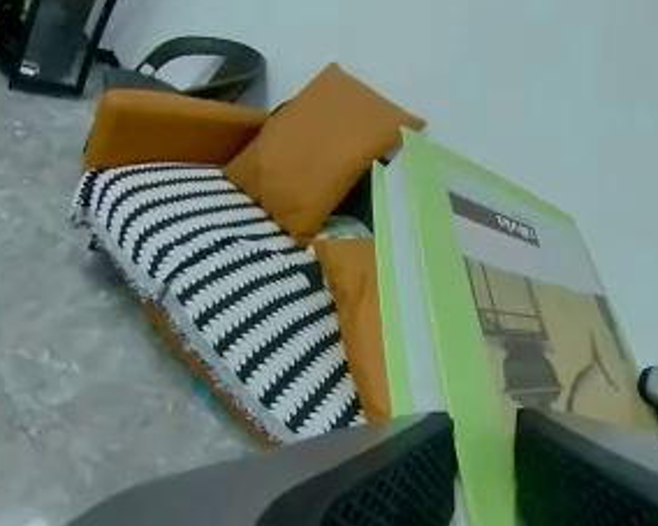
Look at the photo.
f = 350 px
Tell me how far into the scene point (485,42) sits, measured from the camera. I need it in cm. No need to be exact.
about 93 cm
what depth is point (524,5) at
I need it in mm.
about 826 mm
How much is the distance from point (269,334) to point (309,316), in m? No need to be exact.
about 0.11 m
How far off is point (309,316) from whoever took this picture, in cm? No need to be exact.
about 86 cm
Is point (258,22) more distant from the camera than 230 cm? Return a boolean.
false
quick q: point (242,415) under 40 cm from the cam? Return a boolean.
false
